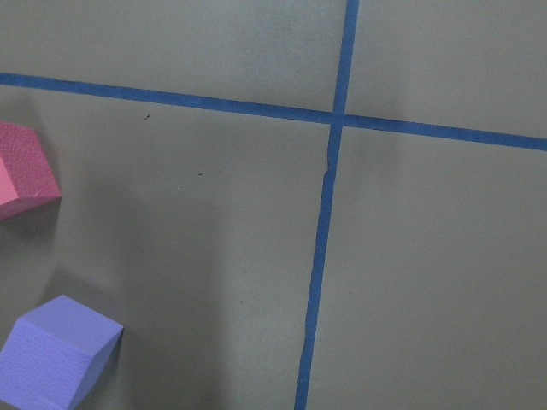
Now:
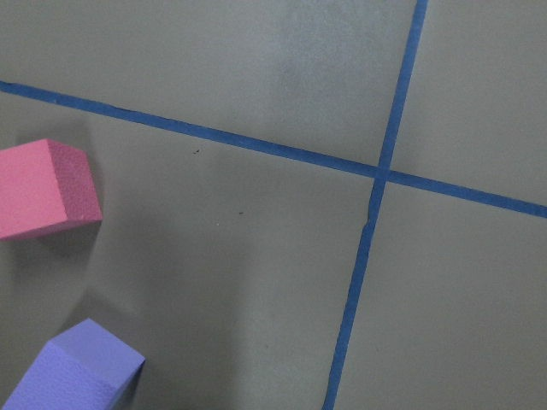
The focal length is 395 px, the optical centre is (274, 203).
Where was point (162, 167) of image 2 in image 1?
[115, 137]
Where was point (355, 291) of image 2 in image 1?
[322, 239]
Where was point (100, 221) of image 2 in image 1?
[59, 198]
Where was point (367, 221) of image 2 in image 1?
[327, 169]
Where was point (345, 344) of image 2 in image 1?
[318, 291]
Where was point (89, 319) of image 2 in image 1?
[62, 295]
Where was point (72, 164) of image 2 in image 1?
[19, 142]
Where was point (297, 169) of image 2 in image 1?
[251, 124]
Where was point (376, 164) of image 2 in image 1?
[331, 110]
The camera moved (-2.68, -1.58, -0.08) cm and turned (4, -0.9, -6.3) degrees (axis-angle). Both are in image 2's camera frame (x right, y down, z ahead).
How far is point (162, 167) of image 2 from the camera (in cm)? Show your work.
Match in image 1: (115, 137)
Lens distortion: small
With the camera's turn undone = (115, 137) rotated by (-4, 0.9, 6.3) degrees = (130, 149)
Disparity in x = 130 - 162 = -32 px
Pixels from centre = 130 - 274 = -144 px
Depth = (focal length * move right - pixels from centre * move ahead) / disparity = (395 * (-2.68) - (-144) * (-0.08)) / (-32) = (-1058.6 - 11.52) / (-32) = -1070.12 / (-32) = 33.4 cm
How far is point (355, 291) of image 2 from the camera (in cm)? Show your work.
Match in image 1: (322, 239)
Lens distortion: small
With the camera's turn undone = (322, 239) rotated by (-4, 0.9, 6.3) degrees = (323, 273)
Disparity in x = 323 - 355 = -32 px
Pixels from centre = 323 - 274 = 49 px
Depth = (focal length * move right - pixels from centre * move ahead) / disparity = (395 * (-2.68) - 49 * (-0.08)) / (-32) = (-1058.6 - (-3.92)) / (-32) = -1054.68 / (-32) = 33.0 cm
